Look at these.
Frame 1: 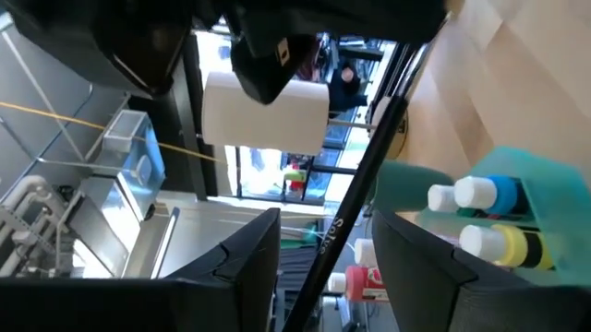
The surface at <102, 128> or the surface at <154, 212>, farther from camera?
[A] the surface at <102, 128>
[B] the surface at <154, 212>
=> B
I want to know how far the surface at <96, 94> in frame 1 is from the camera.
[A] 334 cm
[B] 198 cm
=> A
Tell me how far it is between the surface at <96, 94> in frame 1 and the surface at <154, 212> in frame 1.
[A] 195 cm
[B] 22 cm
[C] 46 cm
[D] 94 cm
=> A
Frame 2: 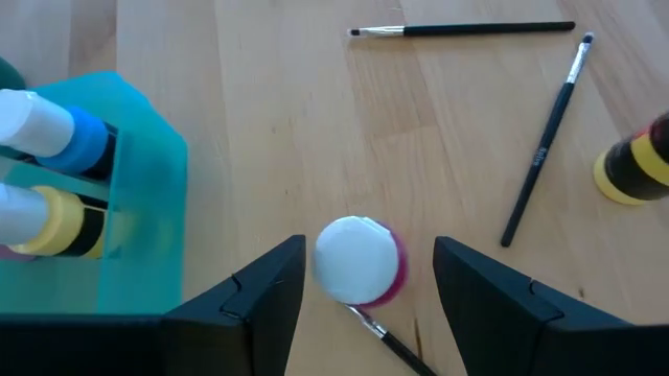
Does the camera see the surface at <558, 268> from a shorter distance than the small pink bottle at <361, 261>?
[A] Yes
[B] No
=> B
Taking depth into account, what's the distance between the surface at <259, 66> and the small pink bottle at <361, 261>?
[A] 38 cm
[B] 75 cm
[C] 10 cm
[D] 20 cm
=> D
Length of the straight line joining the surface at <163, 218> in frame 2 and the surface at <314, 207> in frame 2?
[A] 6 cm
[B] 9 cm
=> B
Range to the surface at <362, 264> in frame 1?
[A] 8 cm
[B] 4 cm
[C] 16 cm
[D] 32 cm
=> D
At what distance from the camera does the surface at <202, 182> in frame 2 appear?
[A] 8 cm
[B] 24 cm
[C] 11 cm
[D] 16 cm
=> B
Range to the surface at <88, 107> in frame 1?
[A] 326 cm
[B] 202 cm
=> A
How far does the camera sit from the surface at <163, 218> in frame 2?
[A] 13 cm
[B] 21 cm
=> B
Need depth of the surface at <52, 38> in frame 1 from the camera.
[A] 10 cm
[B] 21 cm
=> A
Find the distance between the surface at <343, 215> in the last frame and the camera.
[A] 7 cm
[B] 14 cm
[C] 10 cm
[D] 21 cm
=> D
